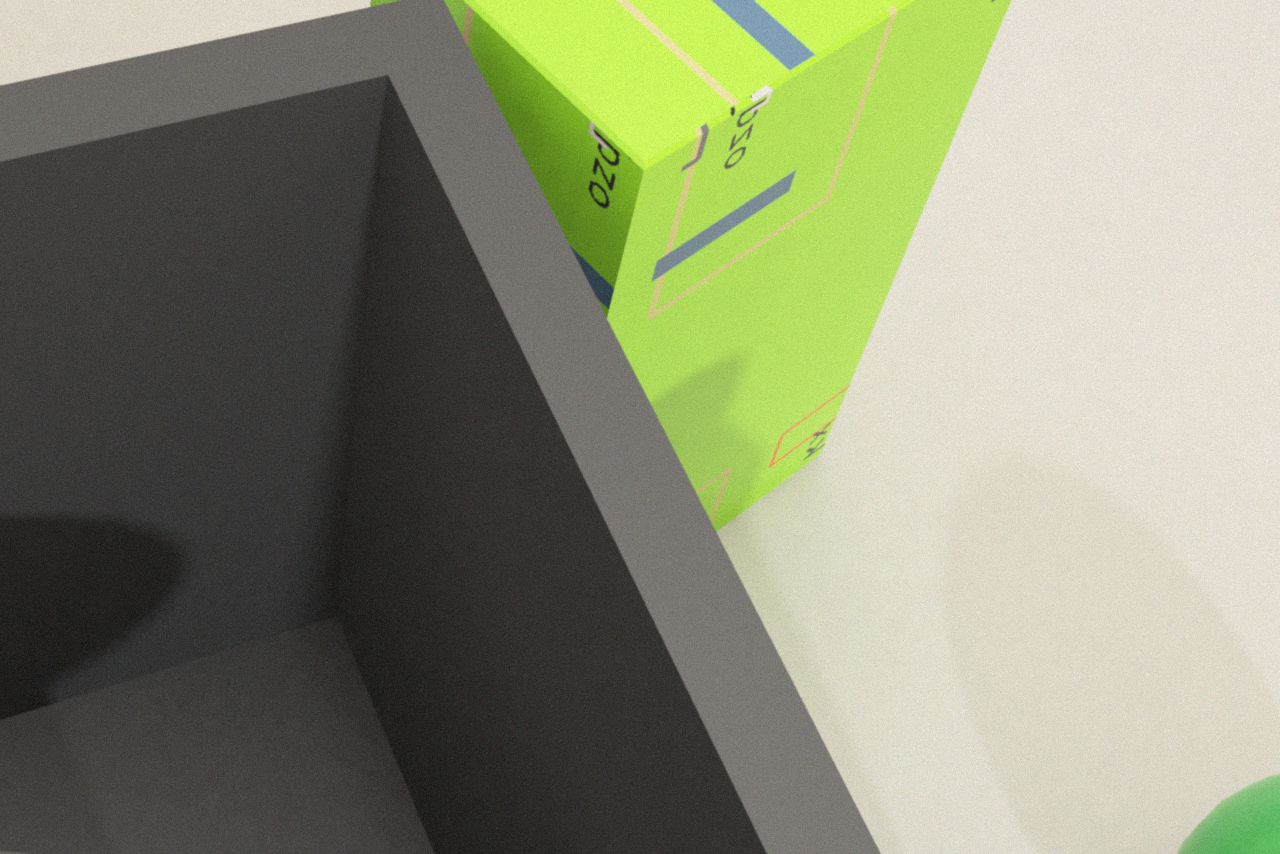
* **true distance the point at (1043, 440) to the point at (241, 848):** 207 millimetres
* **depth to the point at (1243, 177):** 577 millimetres
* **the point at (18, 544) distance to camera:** 390 millimetres
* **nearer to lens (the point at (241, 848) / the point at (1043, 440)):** the point at (241, 848)
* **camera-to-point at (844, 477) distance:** 507 millimetres
